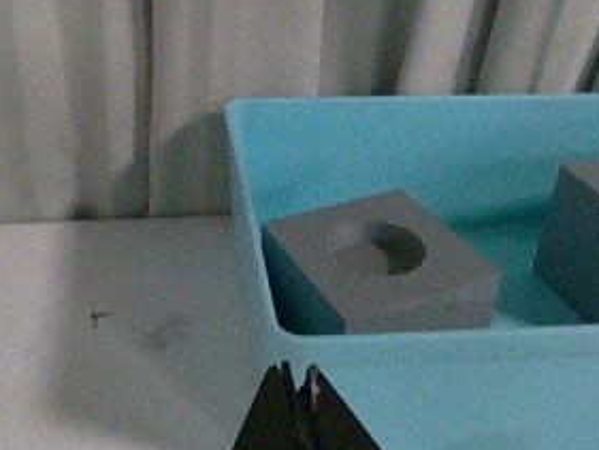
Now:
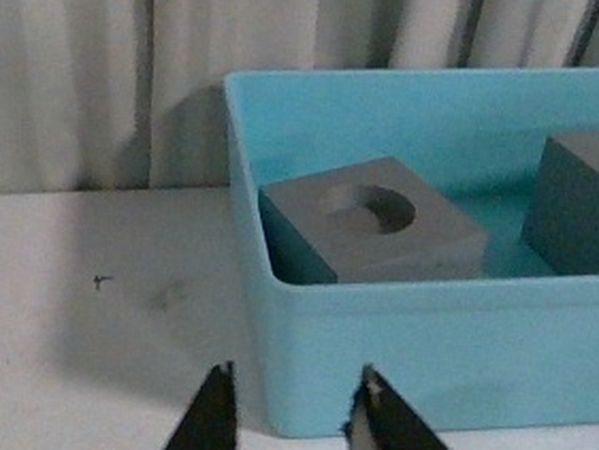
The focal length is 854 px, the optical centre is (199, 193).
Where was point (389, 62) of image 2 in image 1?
[396, 87]
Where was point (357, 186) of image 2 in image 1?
[364, 222]
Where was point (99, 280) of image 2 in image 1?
[96, 317]
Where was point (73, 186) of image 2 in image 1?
[69, 216]
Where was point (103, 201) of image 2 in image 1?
[100, 232]
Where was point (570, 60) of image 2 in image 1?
[582, 83]
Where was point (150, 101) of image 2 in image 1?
[149, 127]
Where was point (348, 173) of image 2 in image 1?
[355, 208]
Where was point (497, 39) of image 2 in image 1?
[508, 62]
